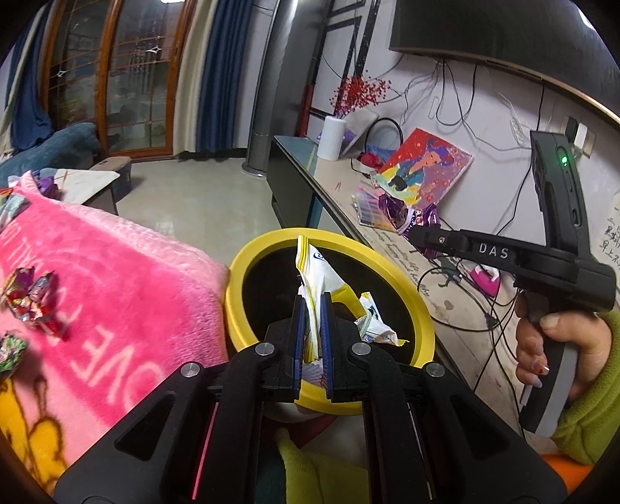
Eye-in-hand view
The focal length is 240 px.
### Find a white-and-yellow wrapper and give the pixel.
(316, 275)

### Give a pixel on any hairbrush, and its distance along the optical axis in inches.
I can't see the hairbrush here.

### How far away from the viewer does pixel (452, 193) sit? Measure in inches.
~28.3 inches

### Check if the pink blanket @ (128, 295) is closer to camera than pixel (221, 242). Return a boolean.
True

